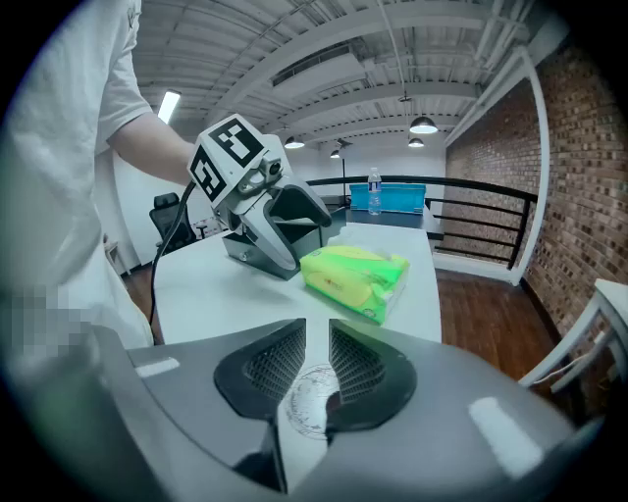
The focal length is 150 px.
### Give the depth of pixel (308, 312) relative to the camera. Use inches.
About 7.5 inches

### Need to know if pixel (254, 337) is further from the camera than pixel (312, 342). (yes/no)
No

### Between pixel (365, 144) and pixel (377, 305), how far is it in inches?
About 234.7 inches

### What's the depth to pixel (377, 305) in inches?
About 5.9 inches

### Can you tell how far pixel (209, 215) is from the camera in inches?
About 124.3 inches

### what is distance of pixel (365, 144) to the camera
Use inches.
About 176.2 inches

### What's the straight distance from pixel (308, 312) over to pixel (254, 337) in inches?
About 5.0 inches

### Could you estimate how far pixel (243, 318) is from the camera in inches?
About 7.2 inches

